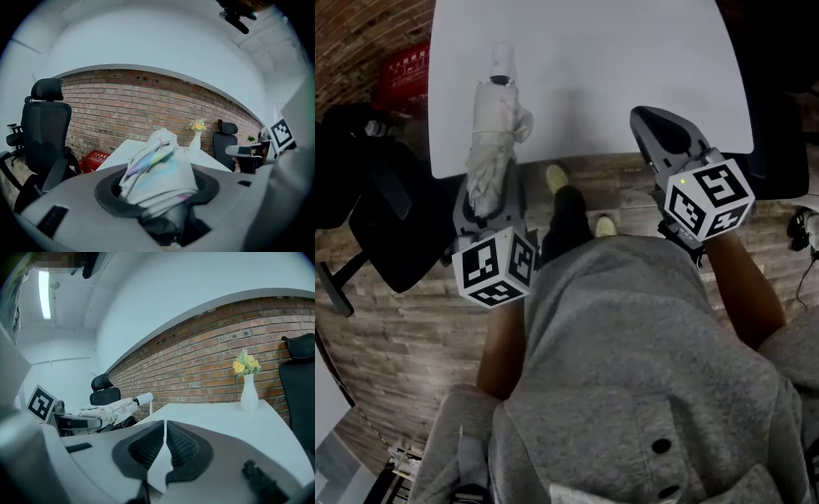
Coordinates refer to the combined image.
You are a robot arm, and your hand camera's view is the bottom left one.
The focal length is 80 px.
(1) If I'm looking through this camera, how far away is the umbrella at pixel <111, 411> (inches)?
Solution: 8.4 inches.
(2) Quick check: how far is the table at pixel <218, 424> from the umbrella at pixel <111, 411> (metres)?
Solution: 0.458 metres.
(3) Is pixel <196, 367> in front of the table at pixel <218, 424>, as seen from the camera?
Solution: No.
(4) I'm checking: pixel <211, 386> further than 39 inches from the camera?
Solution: No.
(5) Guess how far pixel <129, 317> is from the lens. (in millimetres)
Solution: 903 millimetres.
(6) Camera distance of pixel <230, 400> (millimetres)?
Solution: 447 millimetres.
